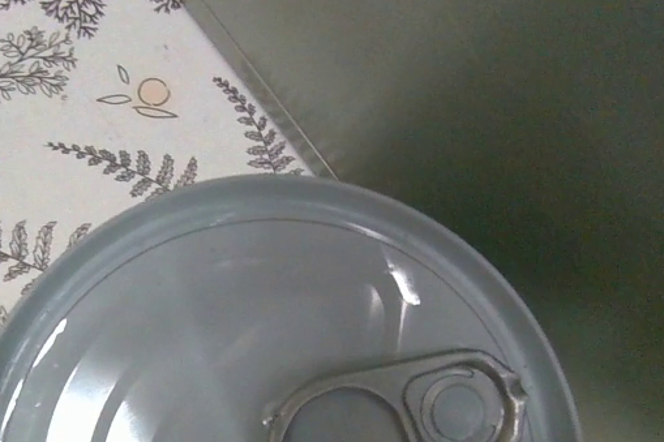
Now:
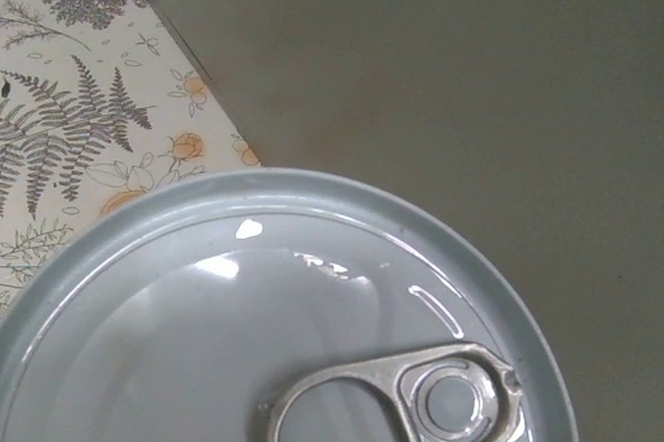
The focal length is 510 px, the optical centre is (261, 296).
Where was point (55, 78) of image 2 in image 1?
out of view
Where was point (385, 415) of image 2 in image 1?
moved
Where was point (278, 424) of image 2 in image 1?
moved
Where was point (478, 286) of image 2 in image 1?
moved
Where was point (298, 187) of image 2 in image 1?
moved
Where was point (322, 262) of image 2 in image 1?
moved
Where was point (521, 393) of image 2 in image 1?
moved
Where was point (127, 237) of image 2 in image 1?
moved
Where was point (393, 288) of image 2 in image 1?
moved
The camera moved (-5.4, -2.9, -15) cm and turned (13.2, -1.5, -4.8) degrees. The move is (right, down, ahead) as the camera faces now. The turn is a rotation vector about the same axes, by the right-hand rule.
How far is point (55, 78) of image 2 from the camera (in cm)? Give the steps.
Match in image 1: out of view, so can't triangulate
Estimated depth ≈ 30.9 cm
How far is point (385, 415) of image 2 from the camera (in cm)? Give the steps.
Match in image 1: it moved, so can't triangulate
Estimated depth ≈ 7.2 cm
